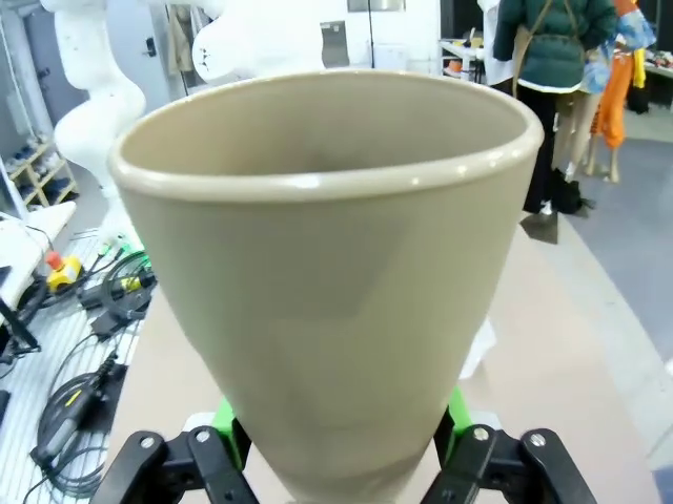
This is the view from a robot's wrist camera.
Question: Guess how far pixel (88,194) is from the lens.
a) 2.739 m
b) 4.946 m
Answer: a)

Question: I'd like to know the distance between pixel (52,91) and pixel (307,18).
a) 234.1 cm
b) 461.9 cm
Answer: b)

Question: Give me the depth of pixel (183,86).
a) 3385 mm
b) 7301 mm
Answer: a)

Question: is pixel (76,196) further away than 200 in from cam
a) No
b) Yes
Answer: a)

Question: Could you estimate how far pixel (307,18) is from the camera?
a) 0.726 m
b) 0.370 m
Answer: b)

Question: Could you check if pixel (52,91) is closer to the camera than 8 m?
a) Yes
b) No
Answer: a)

